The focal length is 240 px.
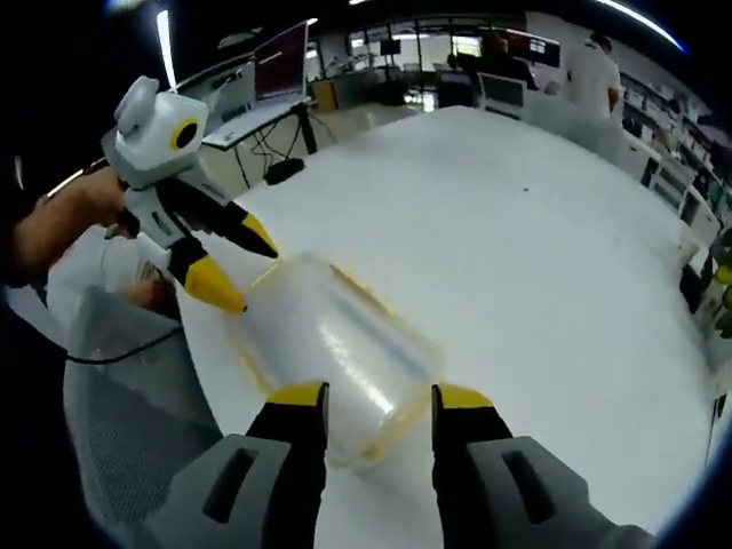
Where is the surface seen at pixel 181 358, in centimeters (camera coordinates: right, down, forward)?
(-26.5, 11.0, 23.7)

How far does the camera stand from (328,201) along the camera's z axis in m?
0.40

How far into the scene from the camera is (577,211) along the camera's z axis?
0.32 meters

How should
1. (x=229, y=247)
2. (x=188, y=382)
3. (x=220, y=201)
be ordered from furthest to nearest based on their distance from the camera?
(x=229, y=247), (x=188, y=382), (x=220, y=201)

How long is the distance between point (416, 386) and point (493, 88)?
8.142 feet

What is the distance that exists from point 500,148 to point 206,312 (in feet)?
2.34

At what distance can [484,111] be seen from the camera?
774 millimetres

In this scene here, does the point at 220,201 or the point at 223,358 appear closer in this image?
the point at 220,201

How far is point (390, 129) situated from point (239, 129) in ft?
1.42

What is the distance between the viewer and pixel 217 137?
48.0cm

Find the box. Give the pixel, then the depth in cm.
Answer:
(331,355), 23.0 cm

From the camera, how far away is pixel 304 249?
331mm

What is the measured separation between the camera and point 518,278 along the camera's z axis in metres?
0.26

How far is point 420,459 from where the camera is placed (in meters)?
0.16

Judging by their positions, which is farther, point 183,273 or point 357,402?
point 357,402

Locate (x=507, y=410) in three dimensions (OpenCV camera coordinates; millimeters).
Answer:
(118, 119, 172)

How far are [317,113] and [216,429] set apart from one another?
523.0 cm

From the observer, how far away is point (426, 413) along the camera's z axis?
7.24 inches
